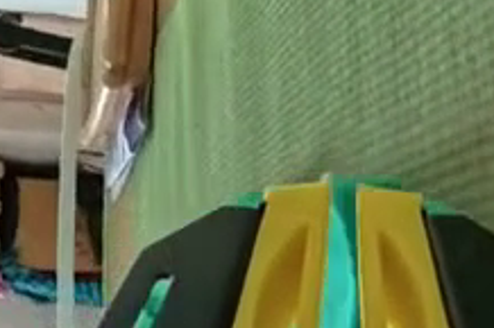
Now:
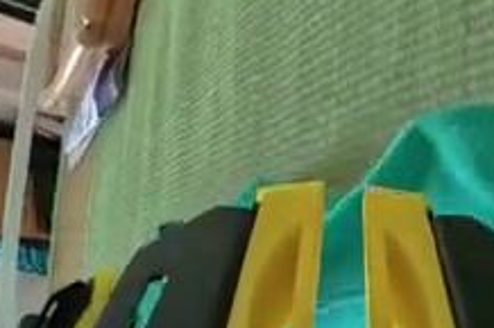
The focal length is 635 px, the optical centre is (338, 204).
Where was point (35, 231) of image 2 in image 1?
[90, 265]
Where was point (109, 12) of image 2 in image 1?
[129, 53]
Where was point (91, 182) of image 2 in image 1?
[131, 213]
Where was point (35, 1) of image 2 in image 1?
[65, 47]
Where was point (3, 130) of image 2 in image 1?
[50, 171]
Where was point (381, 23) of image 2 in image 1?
[334, 44]
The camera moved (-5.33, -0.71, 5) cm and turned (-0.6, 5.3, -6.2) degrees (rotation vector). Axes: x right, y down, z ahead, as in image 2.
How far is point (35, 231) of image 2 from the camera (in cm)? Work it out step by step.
Same point in image 1: (90, 265)
Lens distortion: too large to triangulate
Estimated depth ~ 265.3 cm
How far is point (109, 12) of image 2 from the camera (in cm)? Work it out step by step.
Same point in image 1: (129, 53)
Lens distortion: too large to triangulate
Estimated depth ~ 82.6 cm
